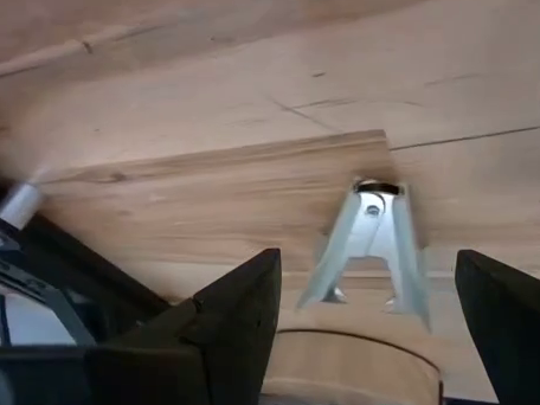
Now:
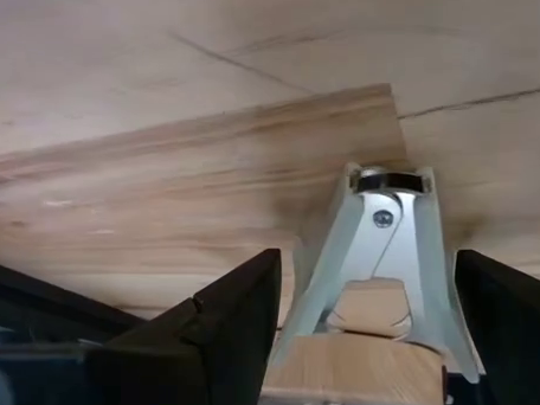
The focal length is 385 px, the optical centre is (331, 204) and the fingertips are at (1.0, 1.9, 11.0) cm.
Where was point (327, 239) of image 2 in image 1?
[334, 226]
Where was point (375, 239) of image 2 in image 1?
[368, 226]
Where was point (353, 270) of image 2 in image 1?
[352, 250]
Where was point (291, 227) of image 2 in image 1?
[316, 227]
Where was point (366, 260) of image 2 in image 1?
[362, 242]
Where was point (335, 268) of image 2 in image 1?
[340, 249]
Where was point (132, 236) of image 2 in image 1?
[200, 228]
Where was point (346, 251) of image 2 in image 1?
[347, 236]
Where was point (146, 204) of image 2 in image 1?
[218, 202]
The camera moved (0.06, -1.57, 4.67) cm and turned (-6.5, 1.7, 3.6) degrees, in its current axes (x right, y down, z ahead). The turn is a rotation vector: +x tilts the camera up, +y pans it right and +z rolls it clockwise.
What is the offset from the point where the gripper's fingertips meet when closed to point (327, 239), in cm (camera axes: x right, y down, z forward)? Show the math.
Match in image 1: (334, 226)
Lens distortion: small
Without the rotation = (334, 226) rotated by (6.5, -1.7, -3.6) degrees = (323, 182)
Shift in y = 182 - 239 = -57 px
Pixels from centre = 182 - 204 = -22 px
Depth = (focal length * move down - pixels from centre * move ahead) / shift = (385 * (-1.57) - (-22) * 4.67) / (-57) = (-604.45 - (-102.74)) / (-57) = -501.71 / (-57) = 8.8 cm
Right of the camera = (x - centre x) * depth / focal length = (327 - 331) * 8.8 / 385 = -0.1 cm
Down from the camera = (y - centre y) * depth / focal length = (239 - 204) * 8.8 / 385 = 0.8 cm
From the fingertips = (right, down, depth) - fingertips = (-0.1, 0.8, 8.8) - (1.0, 1.9, 11.0) = (-1.1, -1.1, -2.2) cm
Is that point where the fingertips would close? maybe
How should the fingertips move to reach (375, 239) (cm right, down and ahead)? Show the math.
Match in image 1: (368, 226)
Lens distortion: small
Without the rotation = (368, 226) rotated by (6.5, -1.7, -3.6) degrees = (356, 180)
Shift in y = 180 - 239 = -59 px
Pixels from centre = 180 - 204 = -24 px
Depth = (focal length * move down - pixels from centre * move ahead) / shift = (385 * (-1.57) - (-24) * 4.67) / (-59) = (-604.45 - (-112.08)) / (-59) = -492.37 / (-59) = 8.3 cm
Right of the camera = (x - centre x) * depth / focal length = (375 - 331) * 8.3 / 385 = 0.9 cm
Down from the camera = (y - centre y) * depth / focal length = (239 - 204) * 8.3 / 385 = 0.8 cm
From the fingertips = (right, down, depth) - fingertips = (0.9, 0.8, 8.3) - (1.0, 1.9, 11.0) = (-0.1, -1.1, -2.7) cm
Is that point where the fingertips would close? no
